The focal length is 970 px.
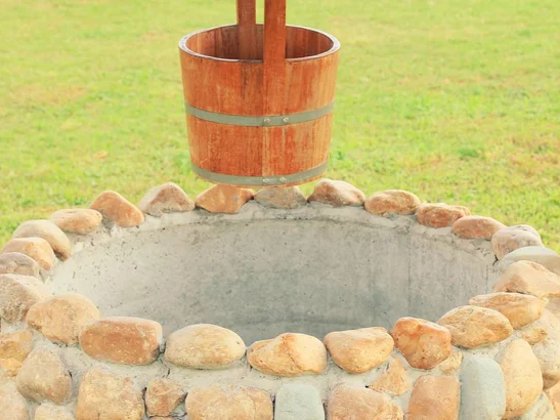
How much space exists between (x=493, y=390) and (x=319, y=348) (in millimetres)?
508

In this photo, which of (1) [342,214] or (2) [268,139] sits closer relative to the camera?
(2) [268,139]

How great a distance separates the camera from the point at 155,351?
2.75m

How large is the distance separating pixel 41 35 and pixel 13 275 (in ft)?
23.1

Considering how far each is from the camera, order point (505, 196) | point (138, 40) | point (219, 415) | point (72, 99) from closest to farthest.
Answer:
point (219, 415), point (505, 196), point (72, 99), point (138, 40)

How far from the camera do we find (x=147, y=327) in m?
2.77

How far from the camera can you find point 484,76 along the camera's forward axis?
836 cm

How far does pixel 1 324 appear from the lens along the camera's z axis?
3.05 meters

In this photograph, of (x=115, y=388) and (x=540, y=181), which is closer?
(x=115, y=388)

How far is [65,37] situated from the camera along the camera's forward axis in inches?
381

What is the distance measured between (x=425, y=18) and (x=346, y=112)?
305 centimetres

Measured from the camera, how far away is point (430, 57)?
29.4 ft

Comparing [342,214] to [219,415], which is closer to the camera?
[219,415]

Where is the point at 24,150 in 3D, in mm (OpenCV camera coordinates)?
(-1838, -430, 6980)

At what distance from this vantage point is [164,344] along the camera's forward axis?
110 inches

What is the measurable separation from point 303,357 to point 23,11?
28.6 ft

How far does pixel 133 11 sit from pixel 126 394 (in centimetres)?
840

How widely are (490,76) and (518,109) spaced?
876 mm

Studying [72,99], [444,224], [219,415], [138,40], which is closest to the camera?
[219,415]

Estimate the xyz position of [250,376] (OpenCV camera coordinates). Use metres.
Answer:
(-0.08, 0.47, 2.73)

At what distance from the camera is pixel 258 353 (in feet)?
8.84

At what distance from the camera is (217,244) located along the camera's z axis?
385 cm

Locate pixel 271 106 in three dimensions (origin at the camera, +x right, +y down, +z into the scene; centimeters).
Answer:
(-2, -30, 284)
